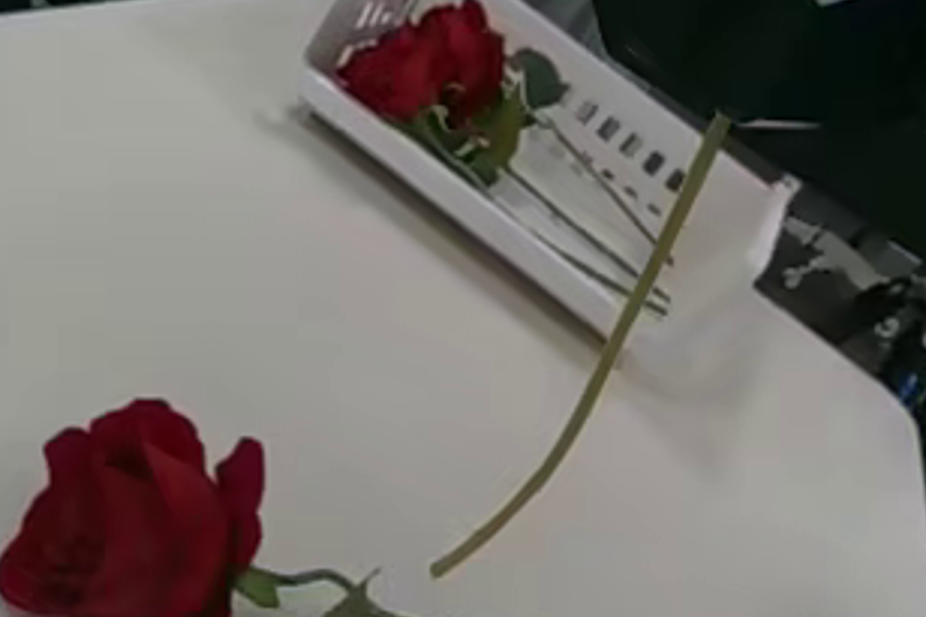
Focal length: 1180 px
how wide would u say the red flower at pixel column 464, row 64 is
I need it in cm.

Roughly 10.9 cm.

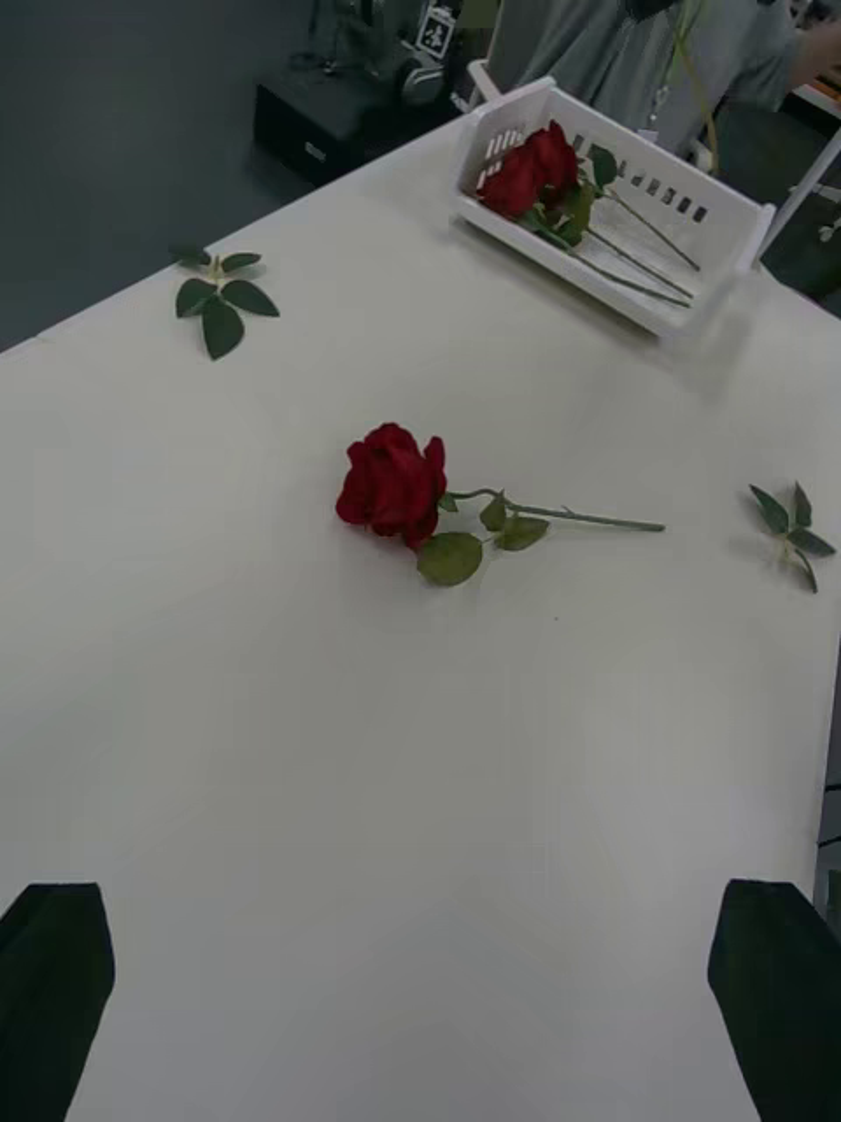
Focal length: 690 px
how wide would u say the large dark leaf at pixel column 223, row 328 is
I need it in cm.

Roughly 3.6 cm.

